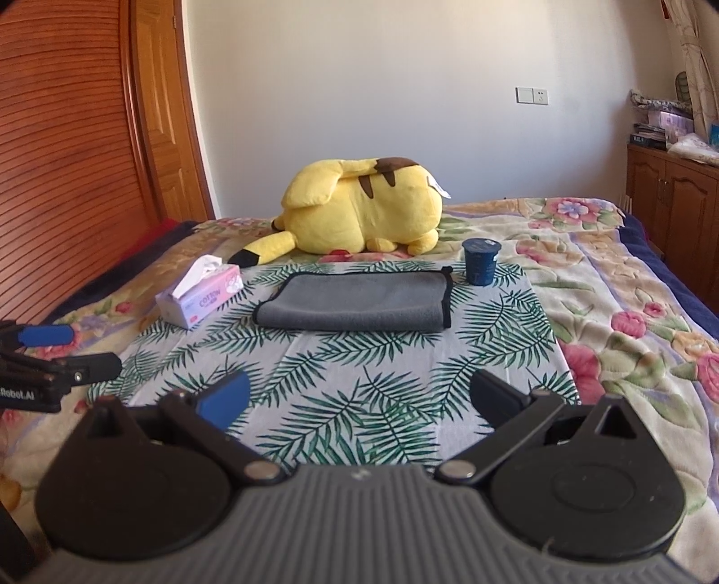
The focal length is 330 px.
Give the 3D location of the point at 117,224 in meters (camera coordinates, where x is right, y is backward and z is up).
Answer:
(-0.747, -0.797, 0.216)

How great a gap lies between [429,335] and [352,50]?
1618 millimetres

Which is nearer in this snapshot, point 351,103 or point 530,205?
point 530,205

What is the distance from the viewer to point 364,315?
467 millimetres

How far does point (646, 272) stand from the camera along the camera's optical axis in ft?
1.74

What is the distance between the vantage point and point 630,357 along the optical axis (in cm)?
35.3

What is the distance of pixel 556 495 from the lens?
43 mm

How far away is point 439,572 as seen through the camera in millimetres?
33

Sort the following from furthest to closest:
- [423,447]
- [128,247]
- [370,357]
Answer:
[128,247]
[370,357]
[423,447]

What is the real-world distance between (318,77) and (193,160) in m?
0.90

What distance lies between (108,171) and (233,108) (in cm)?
118.0

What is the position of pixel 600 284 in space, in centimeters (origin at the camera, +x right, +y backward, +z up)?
(46.5, -52.8, 2.1)

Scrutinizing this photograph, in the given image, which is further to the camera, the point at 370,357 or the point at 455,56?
the point at 455,56

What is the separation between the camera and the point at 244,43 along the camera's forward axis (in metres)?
1.43

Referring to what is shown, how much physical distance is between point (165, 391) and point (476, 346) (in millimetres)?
421

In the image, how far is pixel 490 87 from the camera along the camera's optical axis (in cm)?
133.2

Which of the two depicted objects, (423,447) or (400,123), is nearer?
(423,447)

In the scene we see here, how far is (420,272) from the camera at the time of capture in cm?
58.8

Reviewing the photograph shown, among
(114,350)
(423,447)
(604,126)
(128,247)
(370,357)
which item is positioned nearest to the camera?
(423,447)

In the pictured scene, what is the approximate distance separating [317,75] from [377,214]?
1.26 metres

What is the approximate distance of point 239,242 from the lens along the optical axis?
3.066 ft

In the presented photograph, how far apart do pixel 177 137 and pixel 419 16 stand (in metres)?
1.50

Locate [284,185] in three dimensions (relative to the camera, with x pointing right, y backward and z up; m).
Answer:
(-0.454, -1.849, 0.643)
